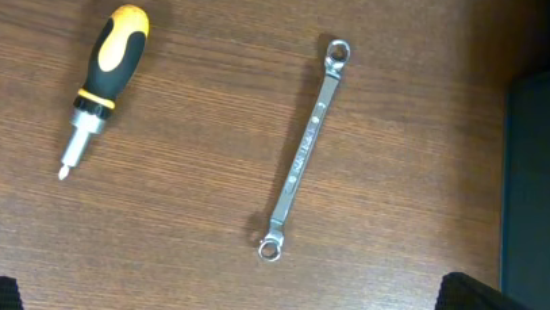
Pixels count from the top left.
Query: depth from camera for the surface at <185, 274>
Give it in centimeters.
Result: Relative to the camera, the surface at <185, 274> sits at a depth of 30 cm.
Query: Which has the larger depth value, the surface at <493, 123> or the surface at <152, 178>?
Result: Between the surface at <493, 123> and the surface at <152, 178>, the one lying at greater depth is the surface at <493, 123>.
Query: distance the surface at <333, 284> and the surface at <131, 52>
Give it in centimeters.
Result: Measured point to point, the surface at <333, 284> and the surface at <131, 52> are 21 cm apart.
